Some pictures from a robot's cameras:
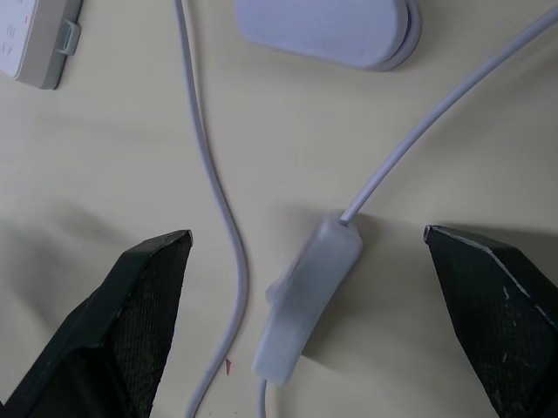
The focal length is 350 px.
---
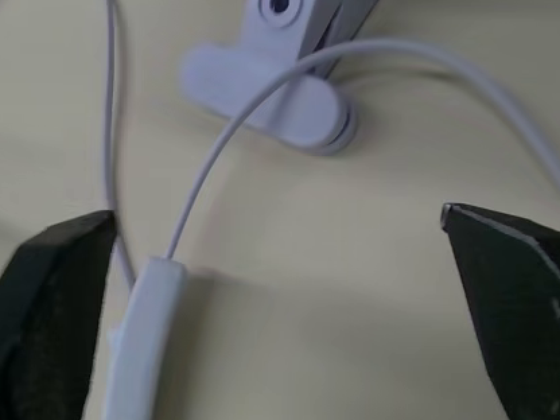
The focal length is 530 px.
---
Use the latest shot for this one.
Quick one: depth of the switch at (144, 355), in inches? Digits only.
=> 6.7
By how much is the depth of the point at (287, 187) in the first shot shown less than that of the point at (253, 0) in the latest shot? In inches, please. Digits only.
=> 2.4
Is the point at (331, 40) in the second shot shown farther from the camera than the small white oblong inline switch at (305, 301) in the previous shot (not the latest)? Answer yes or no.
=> Yes.
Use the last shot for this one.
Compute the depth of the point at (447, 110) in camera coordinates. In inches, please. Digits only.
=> 7.6
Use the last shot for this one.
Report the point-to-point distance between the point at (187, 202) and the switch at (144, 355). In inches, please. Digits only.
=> 2.4
